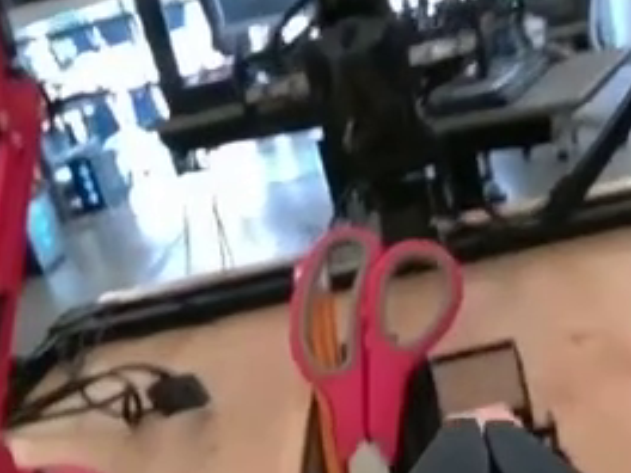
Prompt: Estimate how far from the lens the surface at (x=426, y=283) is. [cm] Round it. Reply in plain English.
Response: The distance between the lens and the surface at (x=426, y=283) is 72 centimeters.

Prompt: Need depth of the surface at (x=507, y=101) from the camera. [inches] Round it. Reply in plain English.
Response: The depth of the surface at (x=507, y=101) is 46 inches.

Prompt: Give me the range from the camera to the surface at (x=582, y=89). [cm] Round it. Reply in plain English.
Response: Looking through the camera, the surface at (x=582, y=89) is about 118 centimeters away.

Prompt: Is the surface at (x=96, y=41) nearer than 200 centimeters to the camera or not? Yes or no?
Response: no

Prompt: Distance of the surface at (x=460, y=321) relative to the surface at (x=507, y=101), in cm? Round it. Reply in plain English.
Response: In the real scene, the surface at (x=507, y=101) and the surface at (x=460, y=321) are separated by 64 centimeters, point to point.

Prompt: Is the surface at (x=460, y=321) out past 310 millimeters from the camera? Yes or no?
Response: yes

